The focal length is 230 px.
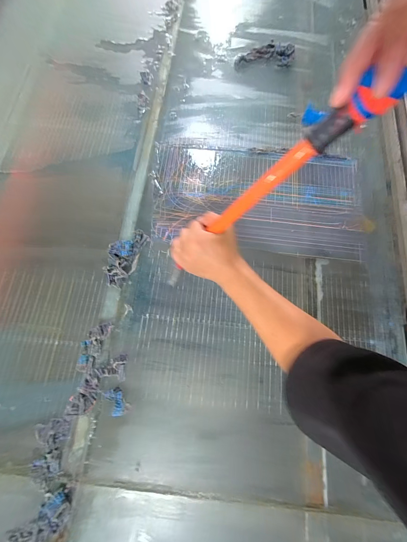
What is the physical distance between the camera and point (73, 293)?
455 mm

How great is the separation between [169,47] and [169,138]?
1.063ft

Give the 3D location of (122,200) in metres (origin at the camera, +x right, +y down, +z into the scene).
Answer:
(-0.183, -0.161, 0.518)

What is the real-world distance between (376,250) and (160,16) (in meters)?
0.901

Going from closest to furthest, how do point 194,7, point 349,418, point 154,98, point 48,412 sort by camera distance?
point 349,418 → point 48,412 → point 154,98 → point 194,7

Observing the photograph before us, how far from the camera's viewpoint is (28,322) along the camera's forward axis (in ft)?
1.434

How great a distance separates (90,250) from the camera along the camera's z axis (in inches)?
19.01

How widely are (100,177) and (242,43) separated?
0.574 metres

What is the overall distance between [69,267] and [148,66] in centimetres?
58.8

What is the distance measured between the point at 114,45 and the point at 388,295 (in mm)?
950

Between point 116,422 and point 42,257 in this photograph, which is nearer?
point 116,422

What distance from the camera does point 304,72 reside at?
0.629 metres

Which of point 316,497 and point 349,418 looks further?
point 316,497

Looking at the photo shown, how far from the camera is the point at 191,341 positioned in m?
0.430

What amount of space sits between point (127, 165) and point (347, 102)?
18.84 inches

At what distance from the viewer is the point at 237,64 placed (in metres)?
0.627

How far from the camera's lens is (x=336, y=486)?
14.68 inches

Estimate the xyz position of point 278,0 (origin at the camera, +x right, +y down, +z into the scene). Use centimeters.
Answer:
(23.3, -84.3, 71.0)

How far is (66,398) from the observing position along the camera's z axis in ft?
1.318

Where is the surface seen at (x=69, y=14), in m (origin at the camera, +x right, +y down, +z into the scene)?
(-0.478, -0.916, 0.815)

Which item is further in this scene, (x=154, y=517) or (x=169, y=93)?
(x=169, y=93)

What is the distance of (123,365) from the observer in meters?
0.414

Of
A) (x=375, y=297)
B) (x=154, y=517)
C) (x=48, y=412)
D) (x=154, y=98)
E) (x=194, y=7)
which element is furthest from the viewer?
(x=194, y=7)
